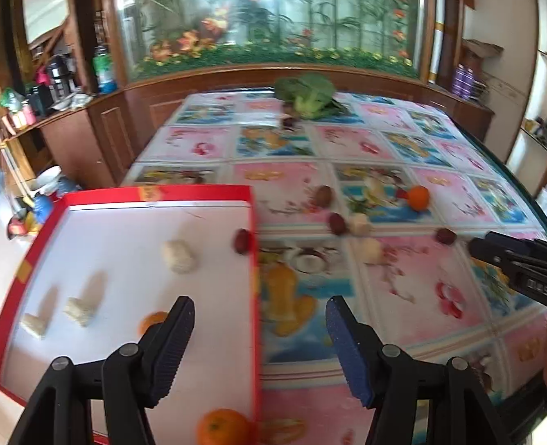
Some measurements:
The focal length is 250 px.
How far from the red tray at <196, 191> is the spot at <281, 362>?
My estimate is 200 mm.
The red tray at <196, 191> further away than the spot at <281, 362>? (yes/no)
yes
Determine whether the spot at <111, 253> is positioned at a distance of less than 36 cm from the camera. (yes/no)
yes
